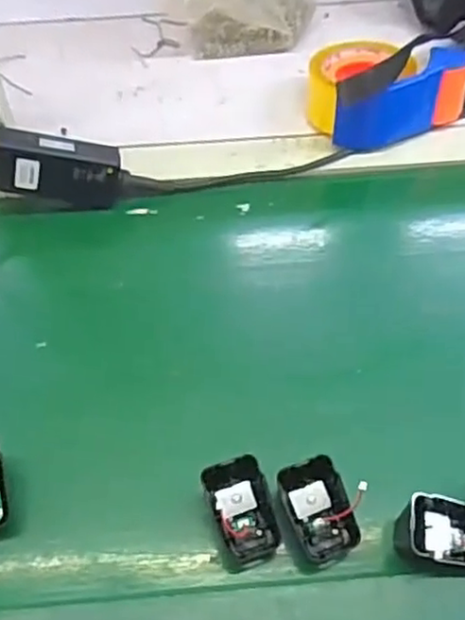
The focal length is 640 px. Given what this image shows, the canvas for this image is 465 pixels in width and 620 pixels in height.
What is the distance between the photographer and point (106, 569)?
0.433 meters

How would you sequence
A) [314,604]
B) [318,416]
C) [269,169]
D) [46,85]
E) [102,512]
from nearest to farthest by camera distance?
[314,604] → [102,512] → [318,416] → [269,169] → [46,85]

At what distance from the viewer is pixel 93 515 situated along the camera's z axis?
1.557 ft

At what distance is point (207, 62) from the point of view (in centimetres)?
78.7

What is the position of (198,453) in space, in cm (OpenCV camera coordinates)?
(-3.1, 12.5, 53.4)

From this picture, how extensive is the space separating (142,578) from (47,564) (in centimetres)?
7.0

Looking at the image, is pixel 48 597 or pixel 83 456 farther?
pixel 83 456

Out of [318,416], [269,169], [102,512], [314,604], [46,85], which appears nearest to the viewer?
[314,604]

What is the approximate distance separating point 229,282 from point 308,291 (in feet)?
0.242

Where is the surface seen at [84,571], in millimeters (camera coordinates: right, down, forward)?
(-107, 189, 433)

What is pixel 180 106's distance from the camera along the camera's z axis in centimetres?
74.1

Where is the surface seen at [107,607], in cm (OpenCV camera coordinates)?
(-8.8, 20.9, 41.8)

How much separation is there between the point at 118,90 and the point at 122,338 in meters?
0.322

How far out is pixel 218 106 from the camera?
740mm

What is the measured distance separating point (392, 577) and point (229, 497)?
131 mm

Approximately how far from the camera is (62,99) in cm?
73.3

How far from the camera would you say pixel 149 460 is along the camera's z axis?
1.710ft

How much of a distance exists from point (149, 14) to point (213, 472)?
611mm

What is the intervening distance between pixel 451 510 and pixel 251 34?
1.888ft

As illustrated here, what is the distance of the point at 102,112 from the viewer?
2.379 feet

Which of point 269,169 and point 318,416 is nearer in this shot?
point 318,416

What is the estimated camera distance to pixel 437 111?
2.291ft

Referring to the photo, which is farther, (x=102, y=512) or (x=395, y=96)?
(x=395, y=96)
